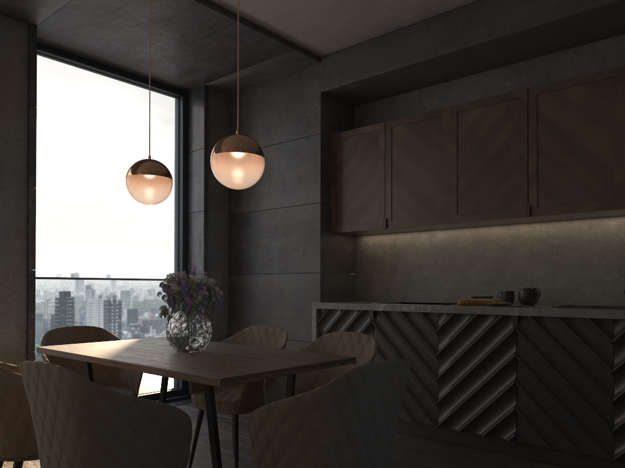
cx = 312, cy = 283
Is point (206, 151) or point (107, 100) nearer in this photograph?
point (107, 100)

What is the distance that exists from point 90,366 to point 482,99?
3094 mm

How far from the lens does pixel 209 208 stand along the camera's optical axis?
5.20m

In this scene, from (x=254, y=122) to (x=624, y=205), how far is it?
3.27 metres

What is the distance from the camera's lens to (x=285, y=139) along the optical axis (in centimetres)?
488

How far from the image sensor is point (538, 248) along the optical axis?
3.90 metres

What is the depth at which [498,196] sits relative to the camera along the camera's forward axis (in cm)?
374

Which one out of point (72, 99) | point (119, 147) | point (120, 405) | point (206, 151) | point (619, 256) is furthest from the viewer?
point (206, 151)

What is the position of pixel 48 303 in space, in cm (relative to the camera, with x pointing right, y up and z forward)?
(-211, -16, 432)

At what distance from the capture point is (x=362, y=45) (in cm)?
434

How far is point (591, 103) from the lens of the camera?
3.36 metres

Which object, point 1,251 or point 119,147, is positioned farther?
point 119,147

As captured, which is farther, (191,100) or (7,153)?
(191,100)

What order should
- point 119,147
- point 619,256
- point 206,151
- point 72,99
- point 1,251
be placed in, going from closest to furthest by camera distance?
point 619,256 → point 1,251 → point 72,99 → point 119,147 → point 206,151

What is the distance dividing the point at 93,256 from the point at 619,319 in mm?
3949

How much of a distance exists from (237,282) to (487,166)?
2.62 m

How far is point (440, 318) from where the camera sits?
12.4 ft

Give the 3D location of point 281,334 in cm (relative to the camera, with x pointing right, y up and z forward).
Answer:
(-19, -31, 329)

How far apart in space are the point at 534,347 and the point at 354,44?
9.07 ft

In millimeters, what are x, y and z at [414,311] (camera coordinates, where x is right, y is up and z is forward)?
(732, -205, 3881)

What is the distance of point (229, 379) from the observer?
1844 millimetres

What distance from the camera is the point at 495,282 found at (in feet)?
13.5

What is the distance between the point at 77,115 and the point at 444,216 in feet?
10.2
